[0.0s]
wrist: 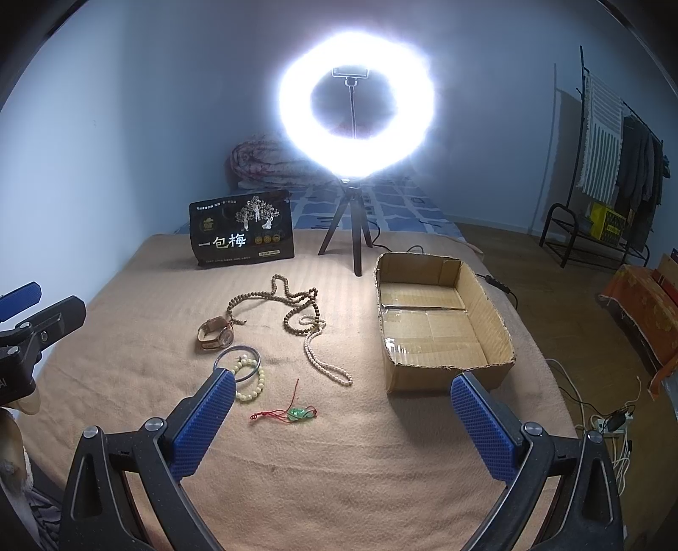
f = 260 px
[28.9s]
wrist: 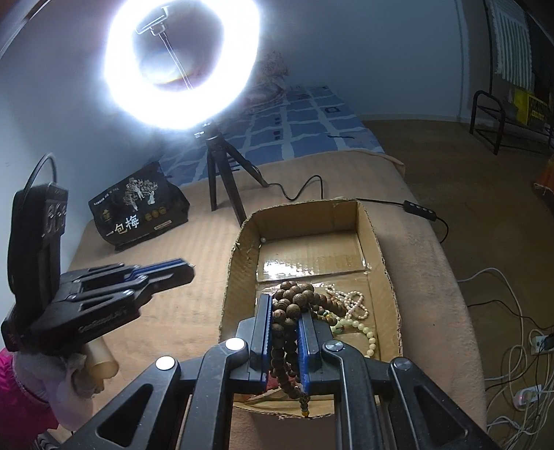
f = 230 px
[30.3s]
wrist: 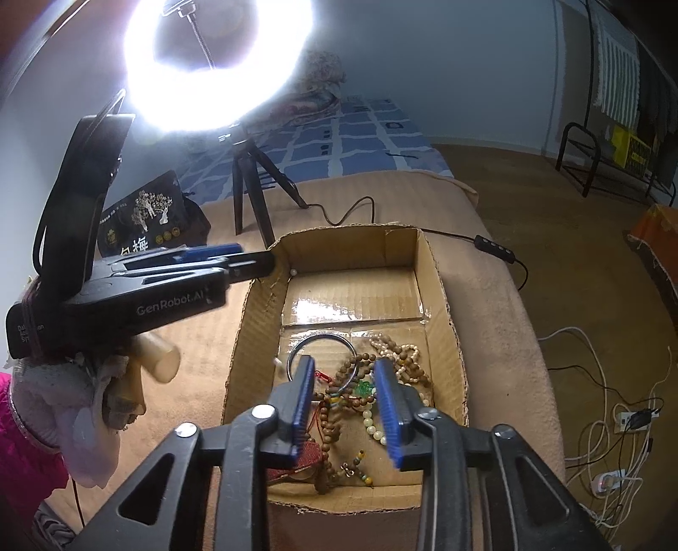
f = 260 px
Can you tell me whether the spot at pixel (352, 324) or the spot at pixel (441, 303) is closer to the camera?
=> The spot at pixel (441, 303) is in front.
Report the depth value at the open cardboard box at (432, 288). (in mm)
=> It's roughly 244 mm from the lens.
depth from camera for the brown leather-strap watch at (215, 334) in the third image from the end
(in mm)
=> 387 mm or so.
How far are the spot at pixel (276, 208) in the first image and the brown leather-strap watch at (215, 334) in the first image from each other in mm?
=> Roughly 304 mm in a straight line.
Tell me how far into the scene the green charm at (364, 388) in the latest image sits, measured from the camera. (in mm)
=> 230 mm or so.
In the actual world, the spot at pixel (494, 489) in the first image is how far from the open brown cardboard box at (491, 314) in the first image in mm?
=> That's roughly 254 mm.
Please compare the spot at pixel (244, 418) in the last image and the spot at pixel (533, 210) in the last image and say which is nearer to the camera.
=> Looks like the spot at pixel (244, 418) in the last image.
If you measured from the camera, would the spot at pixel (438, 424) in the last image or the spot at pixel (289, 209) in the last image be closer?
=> The spot at pixel (438, 424) in the last image, it seems.
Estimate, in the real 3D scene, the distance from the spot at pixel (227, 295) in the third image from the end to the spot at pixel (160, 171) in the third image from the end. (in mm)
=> Roughly 623 mm.
